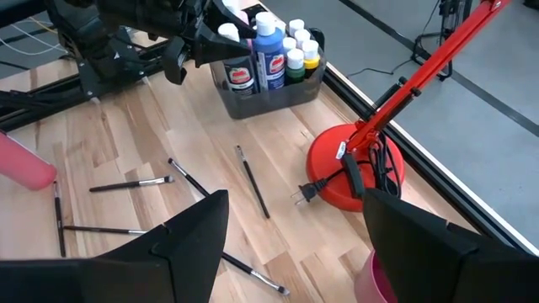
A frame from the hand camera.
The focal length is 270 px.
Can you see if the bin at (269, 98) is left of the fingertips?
yes
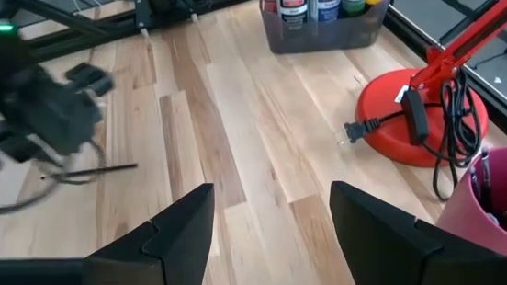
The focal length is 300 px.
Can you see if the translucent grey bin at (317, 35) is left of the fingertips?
no
